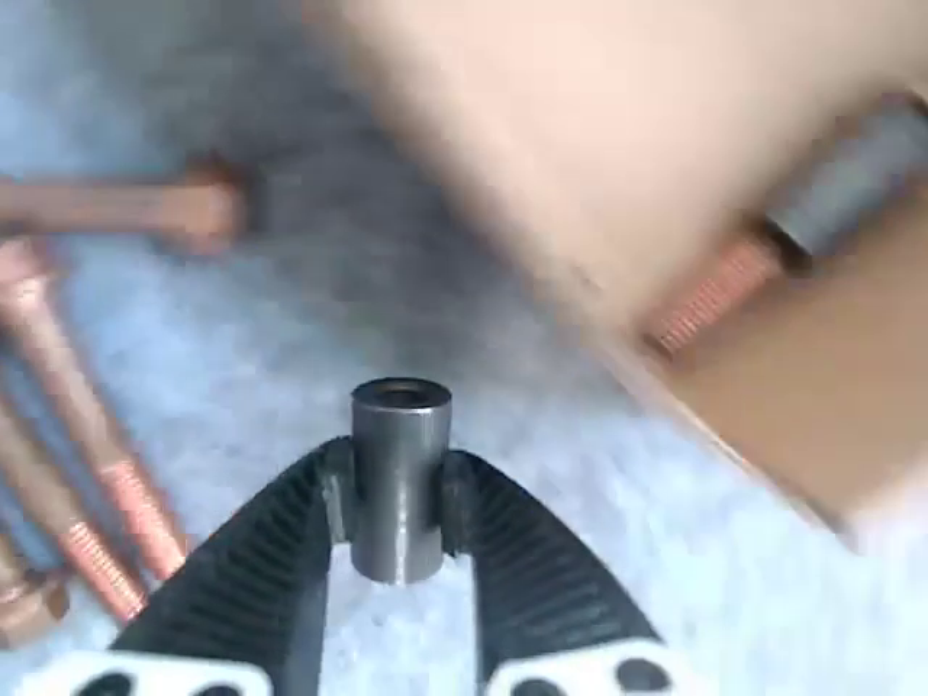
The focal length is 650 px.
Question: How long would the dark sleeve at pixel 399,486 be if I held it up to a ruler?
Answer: ~3.7 centimeters

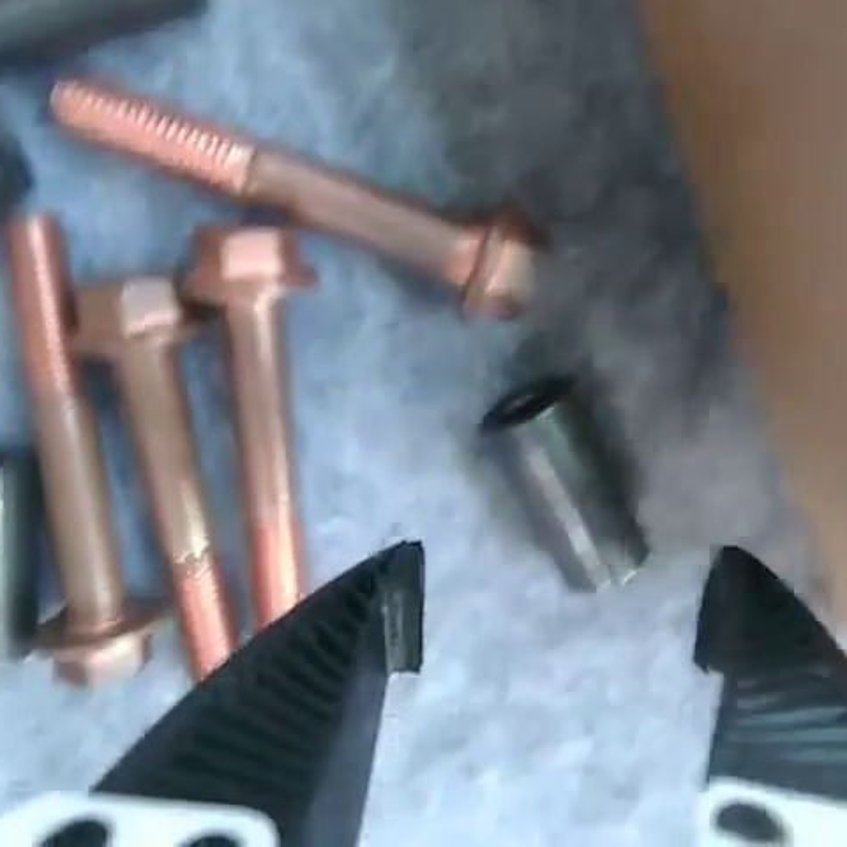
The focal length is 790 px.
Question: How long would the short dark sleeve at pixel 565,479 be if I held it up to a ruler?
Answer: ~4.2 centimeters

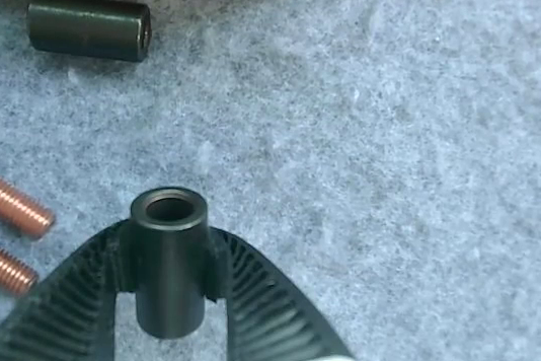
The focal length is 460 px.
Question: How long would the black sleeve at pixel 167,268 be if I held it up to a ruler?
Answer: ~3.8 centimeters

